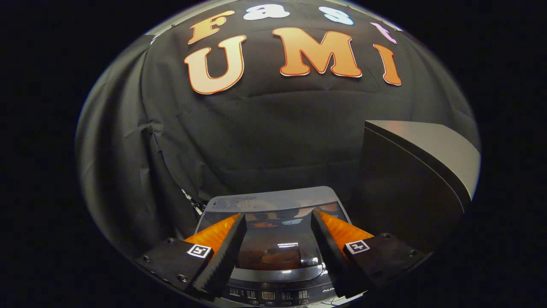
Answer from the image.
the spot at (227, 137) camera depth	60.8 cm
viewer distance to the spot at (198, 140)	61.5 cm
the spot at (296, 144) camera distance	60.7 cm
